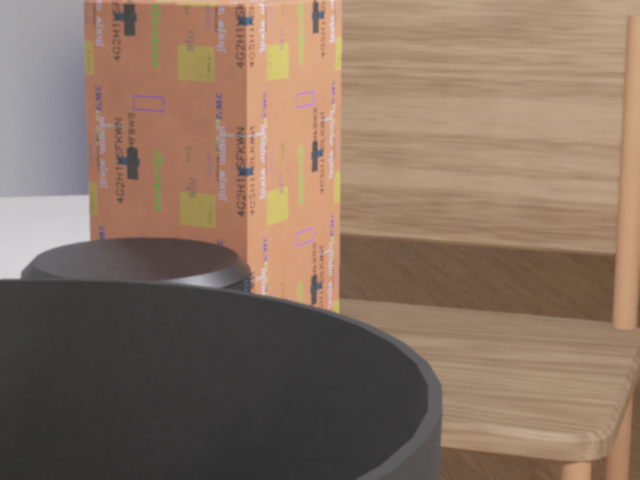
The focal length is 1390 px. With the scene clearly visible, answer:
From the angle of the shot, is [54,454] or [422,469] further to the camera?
[54,454]

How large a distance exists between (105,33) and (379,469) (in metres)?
0.278

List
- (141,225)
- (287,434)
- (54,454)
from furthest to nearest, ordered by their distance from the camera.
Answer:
1. (141,225)
2. (54,454)
3. (287,434)

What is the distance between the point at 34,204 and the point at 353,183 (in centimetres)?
62.0

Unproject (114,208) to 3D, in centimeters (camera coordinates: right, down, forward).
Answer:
(-7.4, -1.1, 50.5)

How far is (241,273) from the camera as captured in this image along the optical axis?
0.443 meters

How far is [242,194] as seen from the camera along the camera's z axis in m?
0.478

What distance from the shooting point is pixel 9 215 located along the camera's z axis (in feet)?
3.620

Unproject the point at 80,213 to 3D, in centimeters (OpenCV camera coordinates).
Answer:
(-19.1, -2.1, 111.4)

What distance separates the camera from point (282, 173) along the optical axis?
1.630ft

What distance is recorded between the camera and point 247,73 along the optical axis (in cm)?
46.9

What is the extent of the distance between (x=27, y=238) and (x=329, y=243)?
0.529 meters

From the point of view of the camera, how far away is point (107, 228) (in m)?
0.508

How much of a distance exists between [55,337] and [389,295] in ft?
10.734

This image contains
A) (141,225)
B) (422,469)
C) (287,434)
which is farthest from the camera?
(141,225)

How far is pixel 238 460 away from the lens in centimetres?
39.3

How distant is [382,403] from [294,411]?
0.134 feet

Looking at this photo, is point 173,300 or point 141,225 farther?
point 141,225

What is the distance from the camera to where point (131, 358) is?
0.401 meters

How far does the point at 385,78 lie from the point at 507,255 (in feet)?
8.334

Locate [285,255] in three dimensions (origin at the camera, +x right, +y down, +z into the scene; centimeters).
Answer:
(-1.2, 0.6, 50.5)

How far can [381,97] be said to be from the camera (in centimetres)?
167.2
